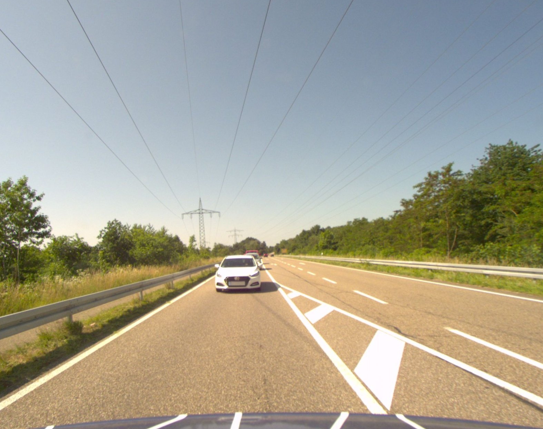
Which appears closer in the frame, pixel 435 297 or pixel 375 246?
pixel 435 297

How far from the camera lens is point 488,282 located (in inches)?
475

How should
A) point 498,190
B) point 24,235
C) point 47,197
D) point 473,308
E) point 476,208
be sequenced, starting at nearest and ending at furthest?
point 473,308, point 24,235, point 47,197, point 498,190, point 476,208

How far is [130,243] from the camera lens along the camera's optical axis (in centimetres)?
2429

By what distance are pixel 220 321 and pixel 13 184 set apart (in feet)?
64.7

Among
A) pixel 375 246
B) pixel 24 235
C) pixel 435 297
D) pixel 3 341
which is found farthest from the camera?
pixel 375 246

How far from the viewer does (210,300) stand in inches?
427

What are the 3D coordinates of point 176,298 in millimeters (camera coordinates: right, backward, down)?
(-3702, -11523, 3241)

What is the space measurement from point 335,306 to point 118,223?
21113mm

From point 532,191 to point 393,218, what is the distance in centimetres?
1649

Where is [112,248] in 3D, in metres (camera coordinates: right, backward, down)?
(-12.67, -23.72, 2.69)

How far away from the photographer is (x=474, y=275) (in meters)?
13.0

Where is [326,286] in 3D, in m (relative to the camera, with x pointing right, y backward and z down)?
(2.52, -14.80, 3.42)

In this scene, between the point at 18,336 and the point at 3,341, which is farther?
the point at 18,336

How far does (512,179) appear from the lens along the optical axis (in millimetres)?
27545

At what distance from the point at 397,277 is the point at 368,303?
9.24 m

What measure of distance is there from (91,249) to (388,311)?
22.6m

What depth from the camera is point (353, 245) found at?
50.5 metres

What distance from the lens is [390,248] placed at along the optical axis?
36.9 metres

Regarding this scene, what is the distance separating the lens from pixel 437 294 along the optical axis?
1138 centimetres

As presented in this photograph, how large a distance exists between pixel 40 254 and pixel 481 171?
39.0 m

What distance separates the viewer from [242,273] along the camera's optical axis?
12.1 m

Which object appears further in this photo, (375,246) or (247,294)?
(375,246)
